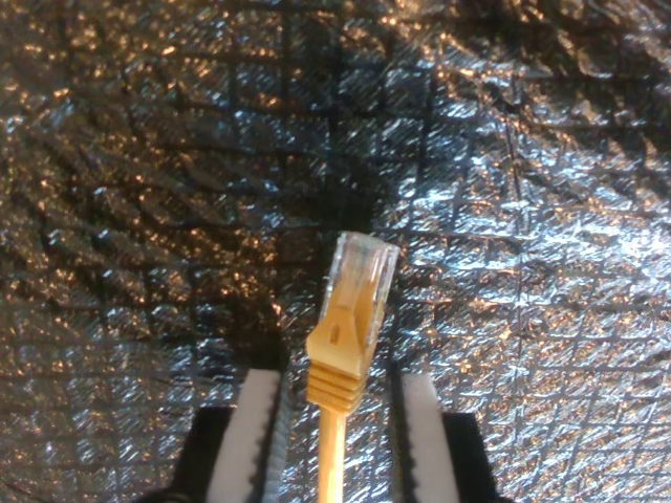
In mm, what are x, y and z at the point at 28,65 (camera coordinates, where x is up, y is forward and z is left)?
(32, 113, 55)

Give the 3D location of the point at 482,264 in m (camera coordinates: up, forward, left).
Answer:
(-0.003, 0.142, -0.031)

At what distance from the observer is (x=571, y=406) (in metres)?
0.164

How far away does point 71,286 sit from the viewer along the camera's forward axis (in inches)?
5.24

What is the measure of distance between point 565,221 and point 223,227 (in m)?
0.073

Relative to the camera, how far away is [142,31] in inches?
4.43

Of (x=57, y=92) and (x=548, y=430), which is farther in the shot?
(x=548, y=430)

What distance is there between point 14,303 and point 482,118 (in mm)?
103

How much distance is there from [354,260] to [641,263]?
67mm

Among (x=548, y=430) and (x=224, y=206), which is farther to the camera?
(x=548, y=430)

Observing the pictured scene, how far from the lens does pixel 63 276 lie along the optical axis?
0.132 m

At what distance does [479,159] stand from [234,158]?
0.162 feet

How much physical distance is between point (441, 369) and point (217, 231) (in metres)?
0.064

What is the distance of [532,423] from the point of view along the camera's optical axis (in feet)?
0.544

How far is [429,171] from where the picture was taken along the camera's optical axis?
13.0cm

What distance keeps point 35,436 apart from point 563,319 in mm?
126

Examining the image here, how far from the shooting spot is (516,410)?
163 millimetres

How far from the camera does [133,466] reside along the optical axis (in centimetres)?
15.7

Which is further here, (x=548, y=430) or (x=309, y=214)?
(x=548, y=430)

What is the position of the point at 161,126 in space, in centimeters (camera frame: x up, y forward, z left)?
(2.3, 12.0, 3.4)

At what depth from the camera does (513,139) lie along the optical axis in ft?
0.425
